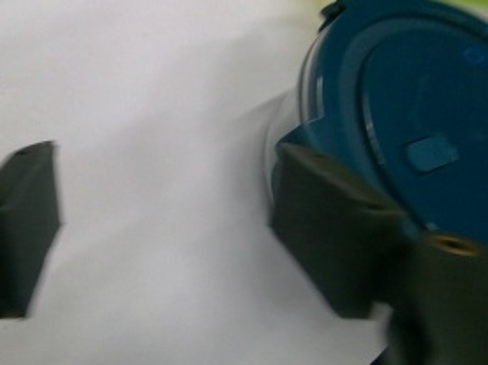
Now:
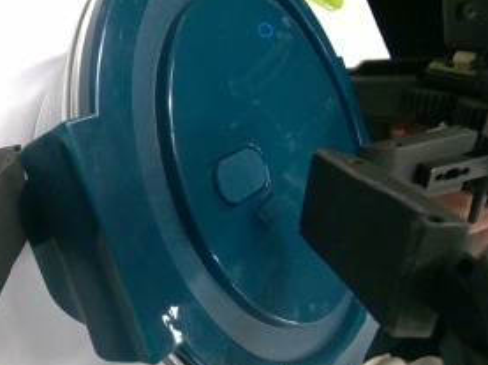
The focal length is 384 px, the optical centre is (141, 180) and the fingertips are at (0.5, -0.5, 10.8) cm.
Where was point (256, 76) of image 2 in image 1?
[445, 88]
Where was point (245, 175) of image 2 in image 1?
[433, 154]
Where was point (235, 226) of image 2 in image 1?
[425, 186]
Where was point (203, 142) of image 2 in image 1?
[395, 132]
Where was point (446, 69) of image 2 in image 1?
out of view
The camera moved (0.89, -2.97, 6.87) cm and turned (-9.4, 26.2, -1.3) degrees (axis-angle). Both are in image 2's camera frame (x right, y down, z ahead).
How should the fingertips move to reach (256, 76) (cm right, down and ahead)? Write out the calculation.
Match in image 1: (445, 88)
Lens distortion: small, but there's too little parallax to triangulate reliably
Depth by eye ≈ 10.9 cm
Right of the camera = (x - centre x) × depth / focal length = (256 - 141) × 10.9 / 384 = 3.3 cm
Down from the camera = (y - centre y) × depth / focal length = (76 - 180) × 10.9 / 384 = -3.0 cm
From the fingertips = (right, down, depth) - fingertips = (3.3, -3.0, 10.9) - (0.5, -0.5, 10.8) = (2.8, -2.5, 0.1) cm
Is that point where the fingertips would close? no
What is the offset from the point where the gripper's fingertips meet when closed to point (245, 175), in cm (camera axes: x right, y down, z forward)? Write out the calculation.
Match in image 1: (433, 154)
Lens distortion: small
With the camera's turn undone = (433, 154) rotated by (9.4, -26.2, 1.3) degrees = (220, 104)
Parallax in y = 104 - 175 = -71 px
Pixels from centre = 104 - 180 = -76 px
Depth = (focal length × move down - pixels from centre × move ahead) / parallax = (384 × (-2.97) - (-76) × 6.87) / (-71) = (-1140.48 - (-522.12)) / (-71) = -618.36 / (-71) = 8.7 cm
Right of the camera = (x - centre x) × depth / focal length = (245 - 141) × 8.7 / 384 = 2.4 cm
Down from the camera = (y - centre y) × depth / focal length = (175 - 180) × 8.7 / 384 = -0.1 cm
From the fingertips = (right, down, depth) - fingertips = (2.4, -0.1, 8.7) - (0.5, -0.5, 10.8) = (1.9, 0.4, -2.1) cm
Is that point where the fingertips would close? yes
